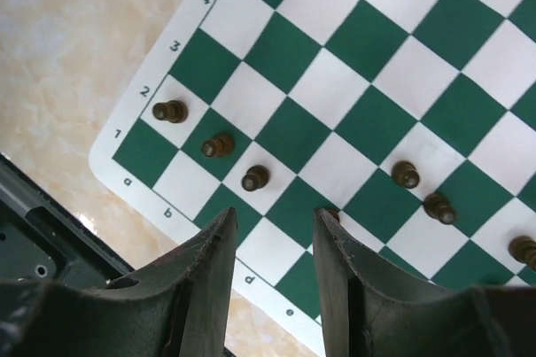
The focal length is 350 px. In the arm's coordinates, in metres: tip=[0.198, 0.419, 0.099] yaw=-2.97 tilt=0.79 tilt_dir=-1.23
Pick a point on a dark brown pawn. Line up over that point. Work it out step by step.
Dark brown pawn: at (524, 249)
Where the gripper would land: (296, 187)
Error right in the picture ≈ 0.139 m
Error up in the picture ≈ -0.031 m
Picture right, in the arm's axes = (cos(yaw), sin(yaw)) = (cos(-2.97), sin(-2.97)) = (-0.985, -0.171)
Picture up, in the arm's axes = (-sin(yaw), cos(yaw)) = (0.171, -0.985)
Move = error right × picture right + error up × picture up = 0.139 × (-0.985, -0.171) + (-0.031) × (0.171, -0.985) = (-0.142, 0.007) m
New position = tip + move = (0.198, 0.419) + (-0.142, 0.007) = (0.056, 0.426) m
Distance to move = √((-0.142)² + 0.007²) = 0.142 m
Lined up before moving (within 0.02 m)? 0.142 ≥ 0.02, so no
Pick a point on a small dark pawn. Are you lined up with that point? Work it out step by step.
Small dark pawn: at (257, 176)
Where the gripper would land: (296, 187)
Error right in the picture ≈ -0.022 m
Error up in the picture ≈ 0.009 m
Picture right, in the arm's axes = (cos(yaw), sin(yaw)) = (cos(-2.97), sin(-2.97)) = (-0.985, -0.171)
Picture up, in the arm's axes = (-sin(yaw), cos(yaw)) = (0.171, -0.985)
Move = error right × picture right + error up × picture up = -0.022 × (-0.985, -0.171) + 0.009 × (0.171, -0.985) = (0.023, -0.005) m
New position = tip + move = (0.198, 0.419) + (0.023, -0.005) = (0.221, 0.414) m
Distance to move = √(0.023² + (-0.005)²) = 0.024 m
Lined up (within 0.02 m)? 0.024 ≥ 0.02, so no
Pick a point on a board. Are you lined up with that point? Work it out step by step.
Board: at (341, 65)
Where the gripper would land: (296, 187)
Error right in the picture ≈ 0.028 m
Error up in the picture ≈ 0.077 m
Picture right, in the arm's axes = (cos(yaw), sin(yaw)) = (cos(-2.97), sin(-2.97)) = (-0.985, -0.171)
Picture up, in the arm's axes = (-sin(yaw), cos(yaw)) = (0.171, -0.985)
Move = error right × picture right + error up × picture up = 0.028 × (-0.985, -0.171) + 0.077 × (0.171, -0.985) = (-0.014, -0.081) m
New position = tip + move = (0.198, 0.419) + (-0.014, -0.081) = (0.184, 0.338) m
Distance to move = √((-0.014)² + (-0.081)²) = 0.082 m
Lined up (within 0.02 m)? 0.082 ≥ 0.02, so no
